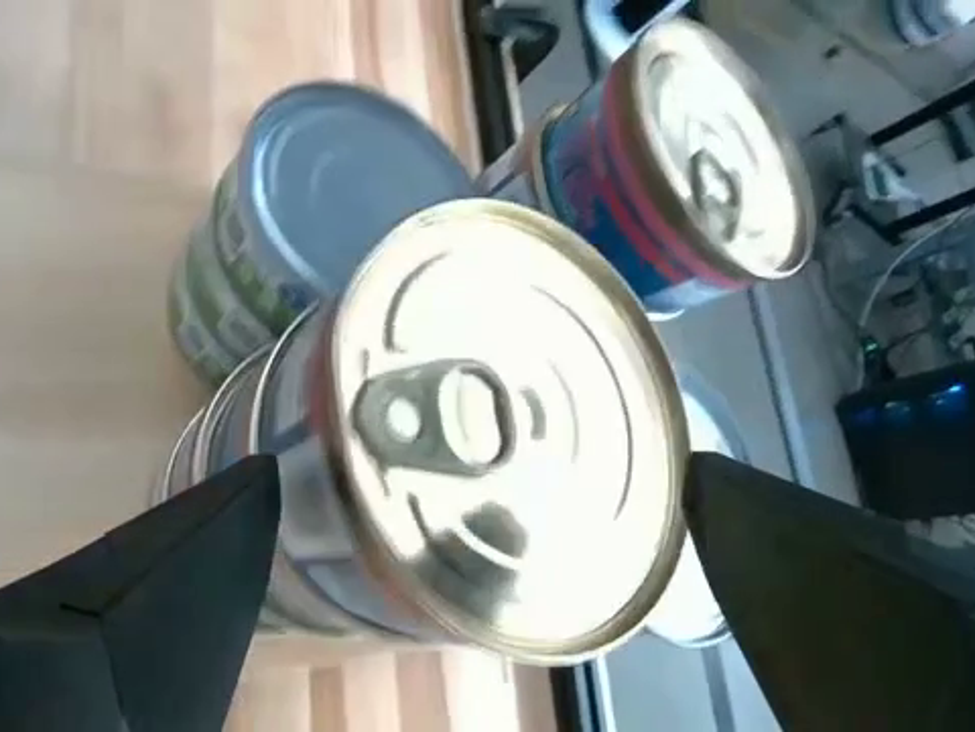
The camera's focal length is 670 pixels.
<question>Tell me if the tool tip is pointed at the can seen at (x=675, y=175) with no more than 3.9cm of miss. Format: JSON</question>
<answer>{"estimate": false}</answer>
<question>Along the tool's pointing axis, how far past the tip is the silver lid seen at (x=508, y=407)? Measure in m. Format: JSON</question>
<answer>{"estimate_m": 0.014}</answer>
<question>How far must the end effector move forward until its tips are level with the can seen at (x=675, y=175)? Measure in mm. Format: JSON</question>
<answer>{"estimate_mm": 95}</answer>
